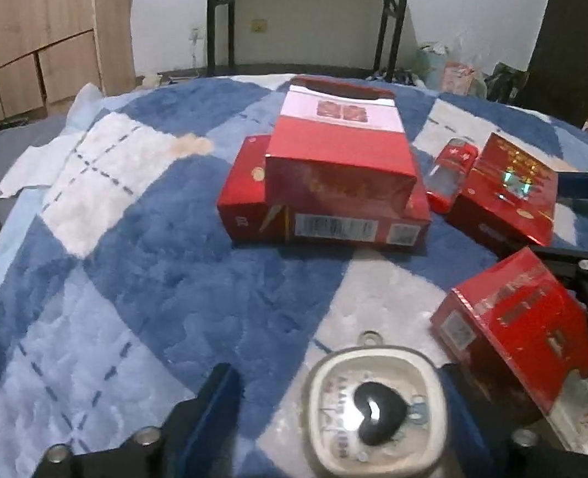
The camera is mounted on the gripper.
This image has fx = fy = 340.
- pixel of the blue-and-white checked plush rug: 128,294
